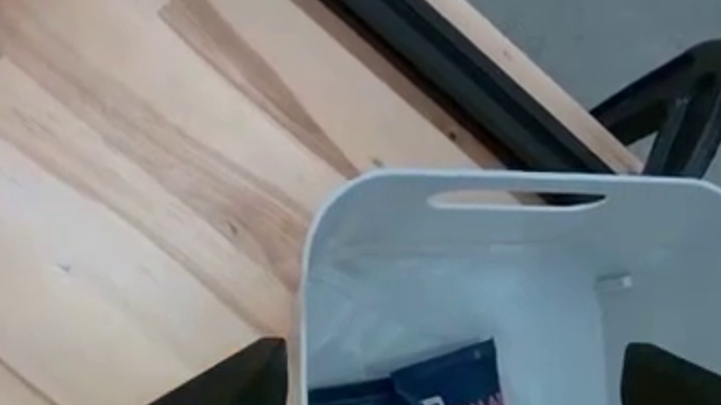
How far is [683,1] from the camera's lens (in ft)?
4.514

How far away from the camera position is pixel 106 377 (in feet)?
0.731

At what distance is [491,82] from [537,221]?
2.57 inches

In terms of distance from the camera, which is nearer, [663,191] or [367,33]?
[663,191]

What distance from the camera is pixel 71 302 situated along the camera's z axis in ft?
0.742

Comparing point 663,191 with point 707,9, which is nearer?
point 663,191

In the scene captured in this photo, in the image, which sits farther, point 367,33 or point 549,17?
point 549,17

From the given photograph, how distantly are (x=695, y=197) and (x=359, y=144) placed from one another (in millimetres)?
122

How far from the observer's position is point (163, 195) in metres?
0.240

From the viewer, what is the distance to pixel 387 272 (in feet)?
0.816

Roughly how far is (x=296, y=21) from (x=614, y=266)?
15.6 centimetres

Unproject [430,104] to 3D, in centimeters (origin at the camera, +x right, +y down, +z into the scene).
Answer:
(2.9, -3.9, 27.0)

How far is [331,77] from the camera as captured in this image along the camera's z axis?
0.264m

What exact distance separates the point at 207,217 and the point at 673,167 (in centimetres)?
17.3

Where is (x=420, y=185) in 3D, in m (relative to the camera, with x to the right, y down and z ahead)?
(0.017, -0.004, 0.182)

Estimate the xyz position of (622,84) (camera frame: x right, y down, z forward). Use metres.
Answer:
(0.521, -0.234, 1.303)

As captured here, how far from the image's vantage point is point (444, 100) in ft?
0.888

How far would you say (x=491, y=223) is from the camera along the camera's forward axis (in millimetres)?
226

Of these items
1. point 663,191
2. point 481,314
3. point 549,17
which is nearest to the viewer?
point 663,191

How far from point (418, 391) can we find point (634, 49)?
1275mm

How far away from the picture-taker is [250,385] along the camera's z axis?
8.6 centimetres

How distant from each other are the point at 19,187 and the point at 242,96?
83 millimetres

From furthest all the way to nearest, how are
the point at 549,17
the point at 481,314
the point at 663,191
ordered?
the point at 549,17, the point at 481,314, the point at 663,191
